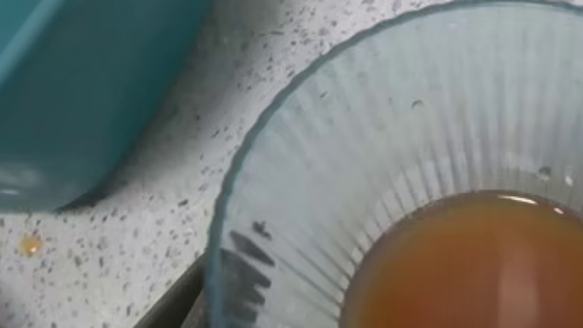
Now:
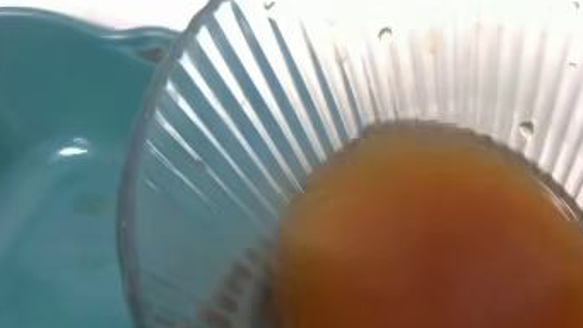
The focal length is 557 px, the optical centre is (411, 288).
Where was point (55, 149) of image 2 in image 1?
out of view
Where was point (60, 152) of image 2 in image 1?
out of view
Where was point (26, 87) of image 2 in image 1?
out of view
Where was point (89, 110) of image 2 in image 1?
out of view
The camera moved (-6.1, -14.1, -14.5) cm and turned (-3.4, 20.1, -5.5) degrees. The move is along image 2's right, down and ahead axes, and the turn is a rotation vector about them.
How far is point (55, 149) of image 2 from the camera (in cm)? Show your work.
Match in image 1: out of view, so can't triangulate
Depth ≈ 32.9 cm
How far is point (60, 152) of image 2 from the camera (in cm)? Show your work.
Match in image 1: out of view, so can't triangulate
Depth ≈ 33.0 cm
